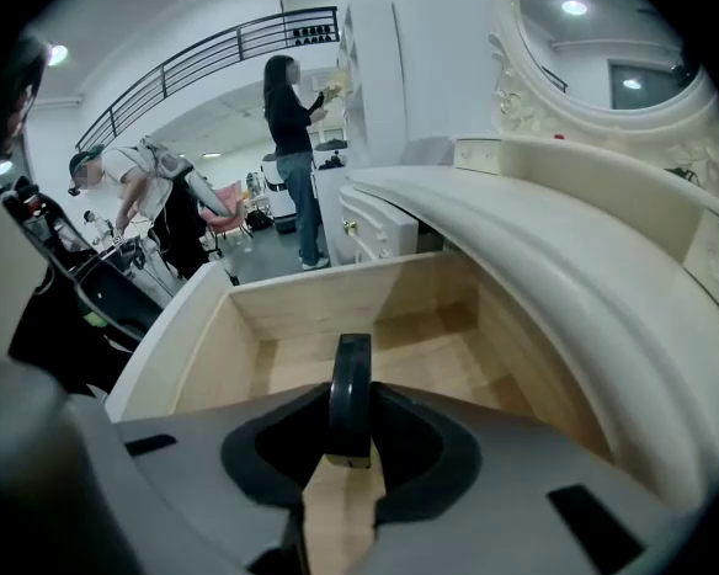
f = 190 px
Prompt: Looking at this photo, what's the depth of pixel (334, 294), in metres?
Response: 0.178 m, roughly.

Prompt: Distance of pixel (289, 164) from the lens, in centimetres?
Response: It's roughly 123.8 cm from the lens.

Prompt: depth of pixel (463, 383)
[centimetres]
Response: 14.5 cm from the camera.

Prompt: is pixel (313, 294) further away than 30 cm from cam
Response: no

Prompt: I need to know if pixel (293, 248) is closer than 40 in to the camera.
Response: no

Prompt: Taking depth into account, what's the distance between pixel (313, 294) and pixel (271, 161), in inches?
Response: Close to 104.0 in.

